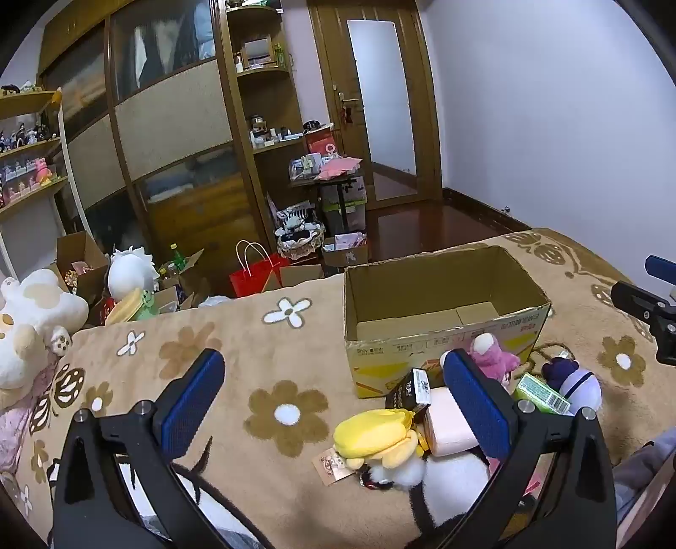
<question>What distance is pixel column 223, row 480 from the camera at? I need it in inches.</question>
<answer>Approximately 8.5 in.</answer>
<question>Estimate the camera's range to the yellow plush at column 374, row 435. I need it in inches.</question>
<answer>Approximately 7.3 in.</answer>
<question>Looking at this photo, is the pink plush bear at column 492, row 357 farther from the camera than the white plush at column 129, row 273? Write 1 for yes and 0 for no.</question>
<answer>0</answer>
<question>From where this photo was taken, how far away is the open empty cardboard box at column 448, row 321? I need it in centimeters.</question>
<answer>Approximately 37.5 cm.</answer>
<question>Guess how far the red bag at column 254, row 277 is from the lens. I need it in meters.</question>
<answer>Approximately 0.925 m.</answer>
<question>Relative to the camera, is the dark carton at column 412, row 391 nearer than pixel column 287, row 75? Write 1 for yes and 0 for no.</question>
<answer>1</answer>
